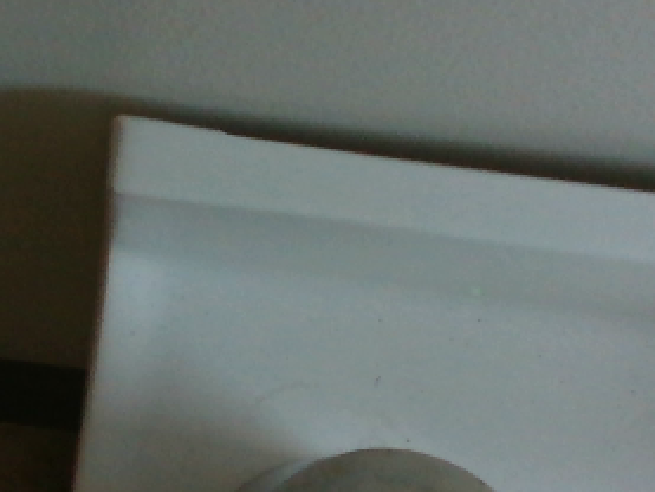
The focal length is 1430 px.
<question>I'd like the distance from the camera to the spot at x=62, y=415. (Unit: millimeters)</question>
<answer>1200 millimeters.</answer>
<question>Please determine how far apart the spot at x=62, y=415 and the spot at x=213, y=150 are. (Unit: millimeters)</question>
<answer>873 millimeters.</answer>
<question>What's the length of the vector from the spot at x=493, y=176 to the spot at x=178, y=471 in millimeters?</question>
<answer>124 millimeters.</answer>
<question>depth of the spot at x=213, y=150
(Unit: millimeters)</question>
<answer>365 millimeters.</answer>
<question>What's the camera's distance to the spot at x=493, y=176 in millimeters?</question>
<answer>372 millimeters.</answer>
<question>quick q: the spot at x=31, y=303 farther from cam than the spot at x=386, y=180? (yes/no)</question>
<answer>Yes.</answer>
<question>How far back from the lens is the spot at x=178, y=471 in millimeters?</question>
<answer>407 millimeters.</answer>
